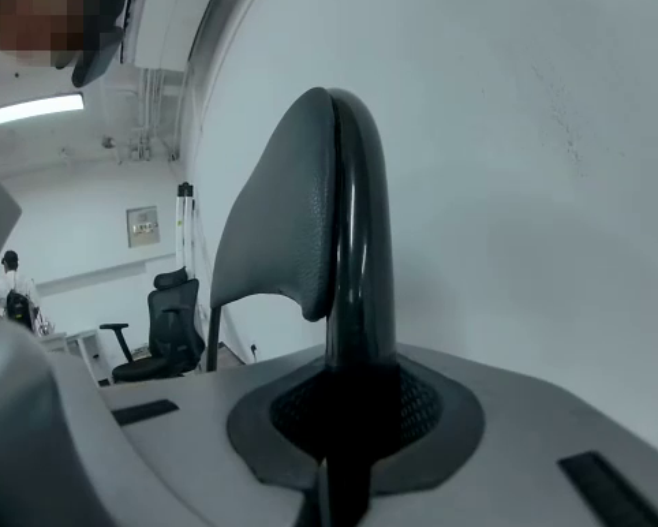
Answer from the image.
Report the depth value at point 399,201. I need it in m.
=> 0.305 m
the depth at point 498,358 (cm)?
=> 23.5 cm
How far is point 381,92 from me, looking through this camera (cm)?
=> 26.9 cm
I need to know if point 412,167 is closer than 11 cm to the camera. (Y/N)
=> N
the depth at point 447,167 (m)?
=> 0.231 m
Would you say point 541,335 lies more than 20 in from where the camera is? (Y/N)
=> N
